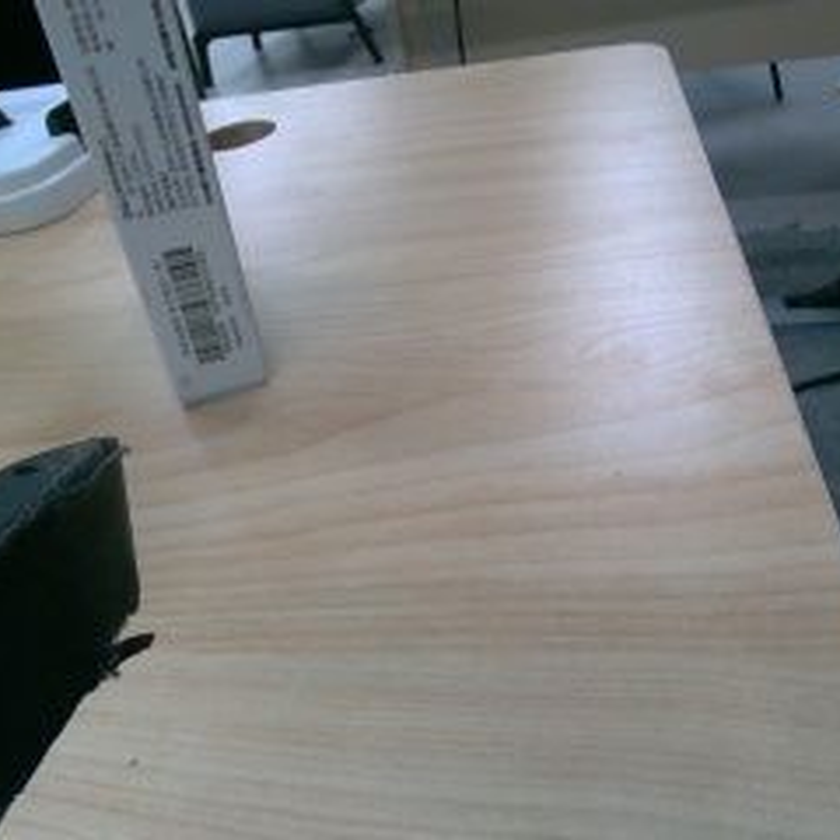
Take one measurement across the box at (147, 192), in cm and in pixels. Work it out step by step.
Physical size ≈ 2.8 cm
Endpoints: (111, 206), (216, 169)
Size in pixels = √((216 − 111)² + (206 − 169)²) = 111 px
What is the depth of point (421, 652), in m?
0.153
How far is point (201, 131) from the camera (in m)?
0.190
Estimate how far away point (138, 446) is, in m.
0.221
